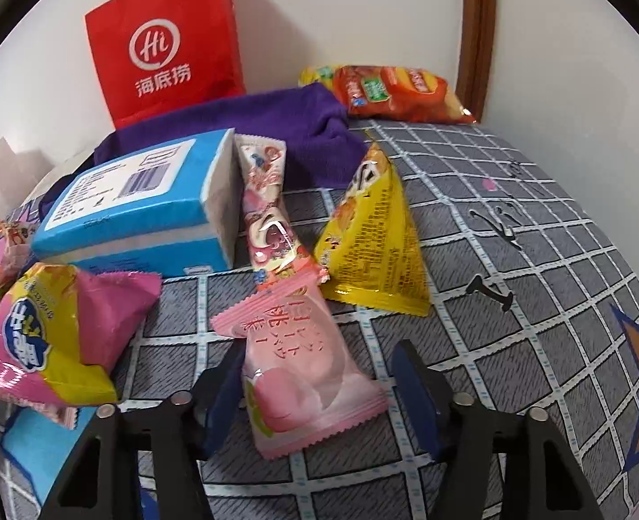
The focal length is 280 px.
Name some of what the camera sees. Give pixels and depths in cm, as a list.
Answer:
- bench [518,282]: 13.8 cm
- pink peach packet [304,372]: 9.8 cm

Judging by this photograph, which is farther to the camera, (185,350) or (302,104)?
(302,104)

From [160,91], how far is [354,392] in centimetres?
45.5

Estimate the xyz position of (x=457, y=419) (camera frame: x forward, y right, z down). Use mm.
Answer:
(61, 39, 45)

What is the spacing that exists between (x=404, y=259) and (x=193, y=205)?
0.337 ft

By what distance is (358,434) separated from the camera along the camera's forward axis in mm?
91

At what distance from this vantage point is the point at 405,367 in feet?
0.302

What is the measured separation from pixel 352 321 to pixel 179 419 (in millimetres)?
92

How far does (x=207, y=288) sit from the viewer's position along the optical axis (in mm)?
146

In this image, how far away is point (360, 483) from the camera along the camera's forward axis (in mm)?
77

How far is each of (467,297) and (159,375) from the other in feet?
0.549

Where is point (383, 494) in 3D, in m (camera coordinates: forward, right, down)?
(0.074, 0.024, 0.088)

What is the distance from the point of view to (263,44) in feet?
1.252

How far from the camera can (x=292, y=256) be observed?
13.7cm

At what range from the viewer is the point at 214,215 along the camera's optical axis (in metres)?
0.129

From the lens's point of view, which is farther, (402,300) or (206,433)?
(402,300)

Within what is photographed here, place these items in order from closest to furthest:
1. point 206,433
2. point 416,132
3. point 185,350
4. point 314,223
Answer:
1. point 206,433
2. point 185,350
3. point 314,223
4. point 416,132

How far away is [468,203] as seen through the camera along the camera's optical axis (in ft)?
0.632
